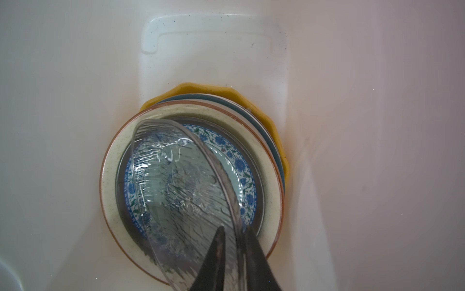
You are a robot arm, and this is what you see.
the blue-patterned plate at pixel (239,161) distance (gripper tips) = 7.1 cm
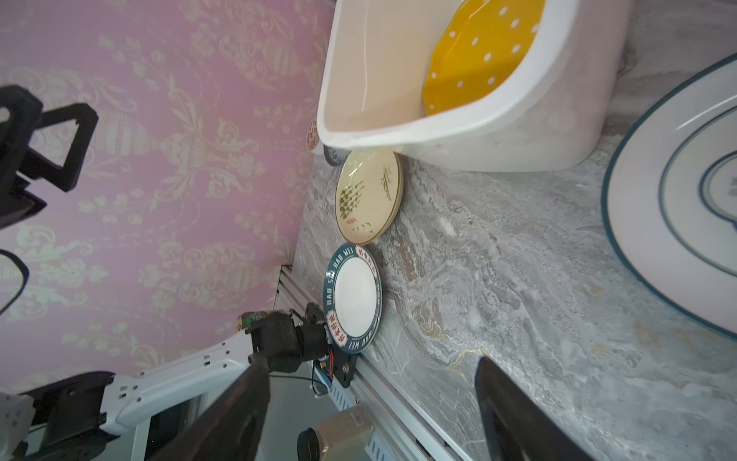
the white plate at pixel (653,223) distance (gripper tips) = 24.8 cm
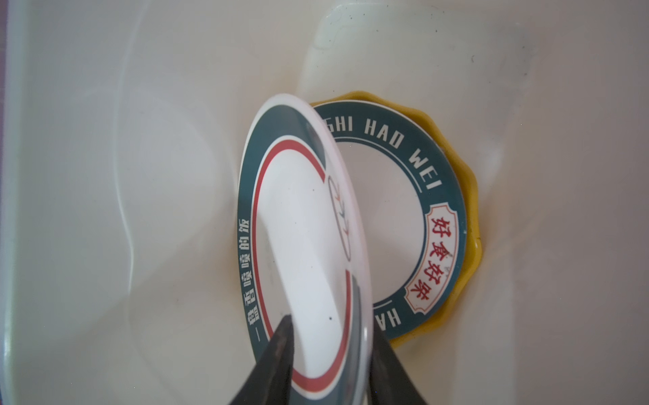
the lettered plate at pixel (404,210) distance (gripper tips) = 10.5 cm
